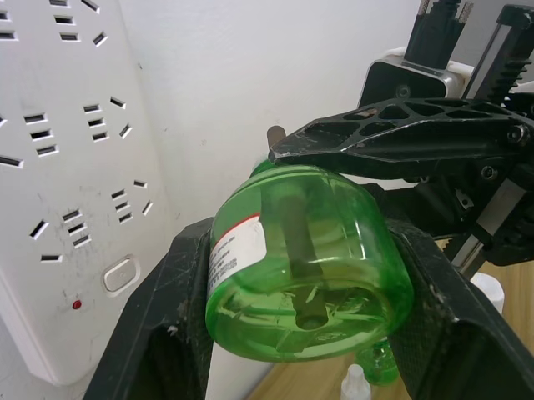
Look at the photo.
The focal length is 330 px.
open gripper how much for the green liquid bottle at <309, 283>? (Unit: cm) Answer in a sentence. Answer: The real-world width of the green liquid bottle at <309, 283> is close to 3.9 cm.
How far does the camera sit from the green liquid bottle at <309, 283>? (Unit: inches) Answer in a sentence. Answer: The depth of the green liquid bottle at <309, 283> is 2.3 in.
